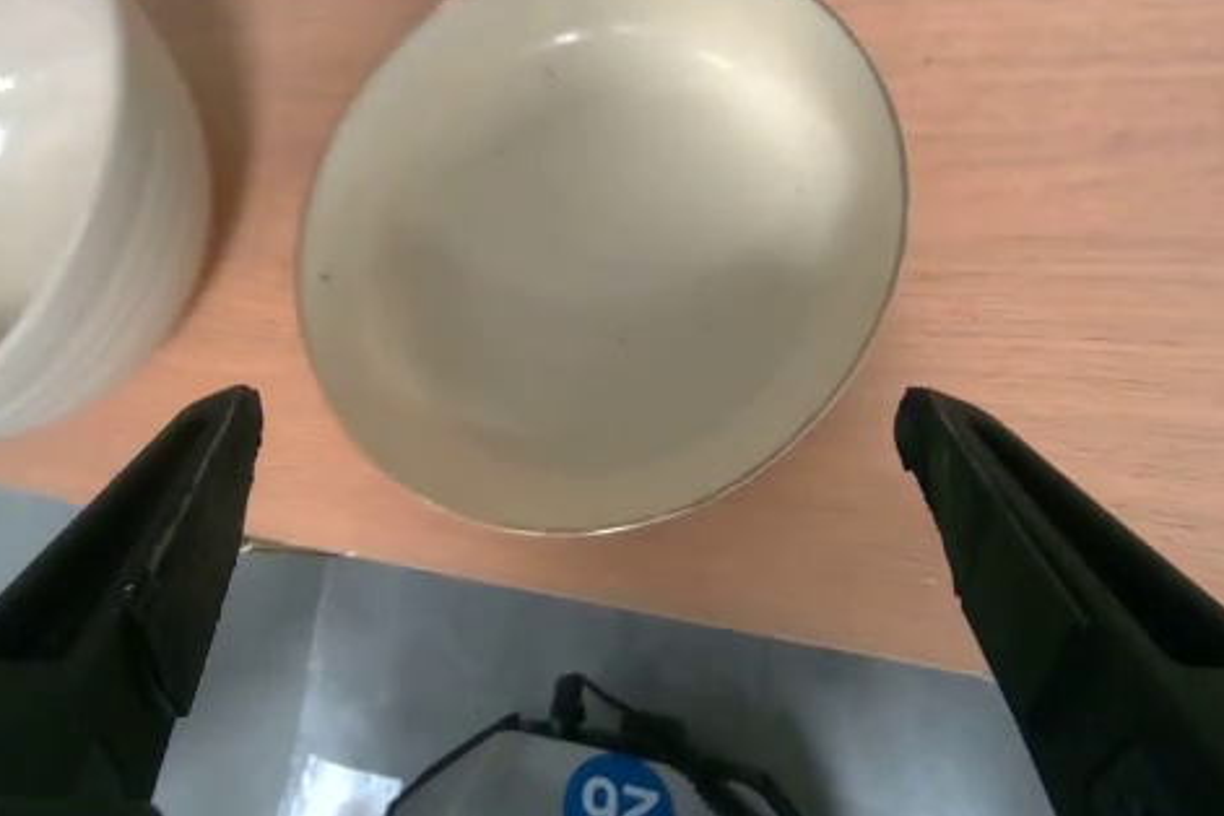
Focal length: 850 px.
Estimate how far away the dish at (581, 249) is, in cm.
21.4
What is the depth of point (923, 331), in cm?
20.3
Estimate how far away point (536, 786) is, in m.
0.78
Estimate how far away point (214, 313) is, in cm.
27.5
